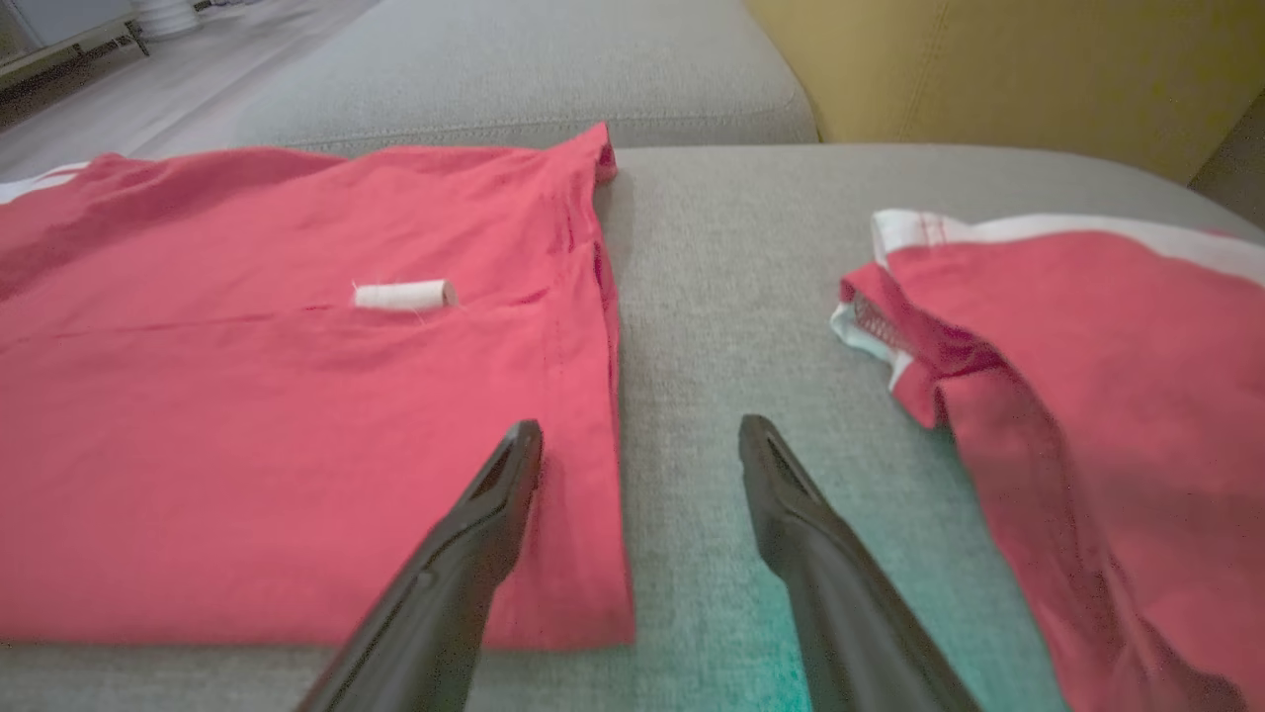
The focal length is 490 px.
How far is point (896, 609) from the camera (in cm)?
6.3
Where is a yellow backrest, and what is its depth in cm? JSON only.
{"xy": [988, 68], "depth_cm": 32.5}
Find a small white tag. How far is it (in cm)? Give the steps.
Location: (405, 293)
Opposite edges: (353, 300), (454, 293)
Span in pixels = sqrt((454 - 353)^2 + (300 - 293)^2) = 101 px
Physical span: about 3.1 cm
Distance from the camera = focal length * physical span / span in pixels = 490 * 3.1 / 101 = 15.0 cm
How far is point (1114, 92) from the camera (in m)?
0.330
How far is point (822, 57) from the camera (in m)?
0.448
